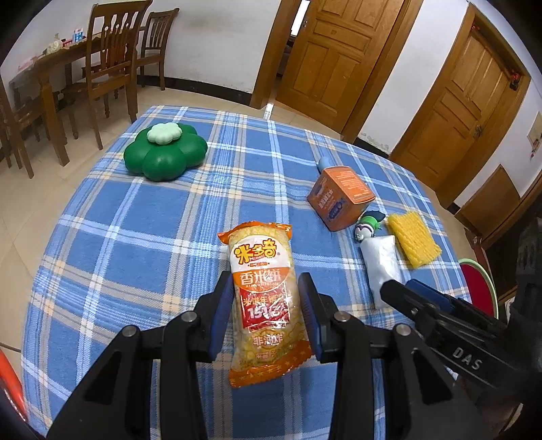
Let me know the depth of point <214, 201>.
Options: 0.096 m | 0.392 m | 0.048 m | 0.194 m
0.194 m
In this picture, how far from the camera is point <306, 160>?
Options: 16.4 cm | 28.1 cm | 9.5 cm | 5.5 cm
28.1 cm
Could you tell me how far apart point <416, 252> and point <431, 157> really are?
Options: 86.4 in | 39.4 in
86.4 in
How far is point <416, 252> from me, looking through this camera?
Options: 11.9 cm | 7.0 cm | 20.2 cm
20.2 cm
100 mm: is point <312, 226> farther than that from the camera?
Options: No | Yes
Yes
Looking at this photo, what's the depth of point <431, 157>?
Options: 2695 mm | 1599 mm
1599 mm
